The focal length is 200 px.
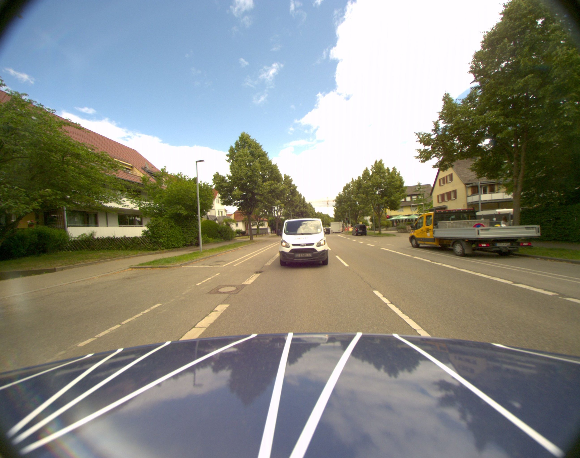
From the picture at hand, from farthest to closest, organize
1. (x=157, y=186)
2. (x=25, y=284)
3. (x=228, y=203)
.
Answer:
(x=228, y=203)
(x=157, y=186)
(x=25, y=284)

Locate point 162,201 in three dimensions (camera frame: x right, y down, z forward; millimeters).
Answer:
(-9425, -2178, 14879)

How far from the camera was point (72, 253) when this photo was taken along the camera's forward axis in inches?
541

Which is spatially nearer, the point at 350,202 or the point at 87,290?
the point at 87,290

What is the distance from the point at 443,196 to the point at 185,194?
37905 millimetres

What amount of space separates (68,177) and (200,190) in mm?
7251

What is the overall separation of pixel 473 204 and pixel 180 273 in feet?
111

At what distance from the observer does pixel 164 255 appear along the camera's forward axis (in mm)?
13365

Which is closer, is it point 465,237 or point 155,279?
point 155,279

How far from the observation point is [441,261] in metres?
9.02

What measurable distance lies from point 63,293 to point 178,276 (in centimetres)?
297

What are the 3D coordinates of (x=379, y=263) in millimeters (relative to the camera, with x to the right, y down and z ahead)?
(3819, 1412, 8843)

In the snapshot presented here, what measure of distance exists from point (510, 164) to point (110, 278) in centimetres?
2115

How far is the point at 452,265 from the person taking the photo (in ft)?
26.6

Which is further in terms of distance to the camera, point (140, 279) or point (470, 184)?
point (470, 184)

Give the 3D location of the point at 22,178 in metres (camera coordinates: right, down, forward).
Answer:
(-9.86, -1.93, 7.47)

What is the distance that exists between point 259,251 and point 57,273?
9740mm

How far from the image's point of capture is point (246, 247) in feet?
61.4

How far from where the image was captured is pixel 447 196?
1285 inches

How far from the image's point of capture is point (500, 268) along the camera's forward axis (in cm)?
739

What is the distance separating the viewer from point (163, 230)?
1401 cm

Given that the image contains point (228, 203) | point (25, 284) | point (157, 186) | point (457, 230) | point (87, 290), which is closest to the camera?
point (87, 290)

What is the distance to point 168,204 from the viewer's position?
619 inches
